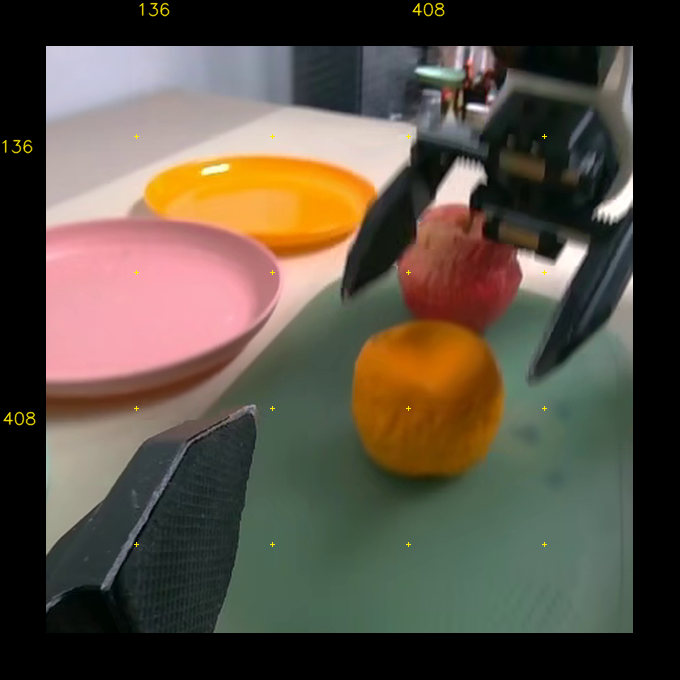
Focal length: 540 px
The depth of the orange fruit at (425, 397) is eight inches.
